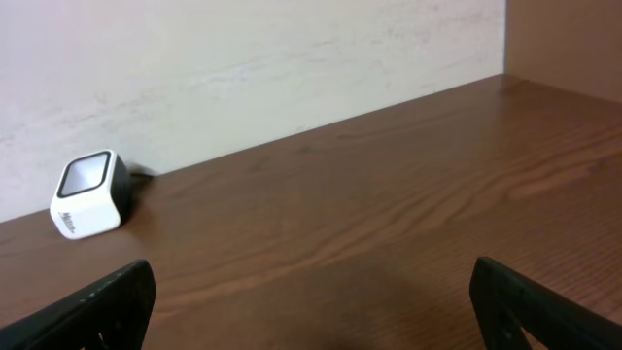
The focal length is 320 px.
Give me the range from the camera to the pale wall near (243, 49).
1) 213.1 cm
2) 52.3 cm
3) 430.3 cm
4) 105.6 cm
2
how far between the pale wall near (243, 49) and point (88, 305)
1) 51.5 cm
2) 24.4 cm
1
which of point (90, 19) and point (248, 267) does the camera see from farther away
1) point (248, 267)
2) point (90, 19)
2
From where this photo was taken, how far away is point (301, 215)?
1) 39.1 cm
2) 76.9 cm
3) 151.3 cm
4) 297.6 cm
1
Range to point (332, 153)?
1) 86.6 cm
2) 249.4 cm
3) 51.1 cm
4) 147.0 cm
3
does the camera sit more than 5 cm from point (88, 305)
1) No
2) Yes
2
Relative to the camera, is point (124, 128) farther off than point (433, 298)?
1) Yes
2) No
1
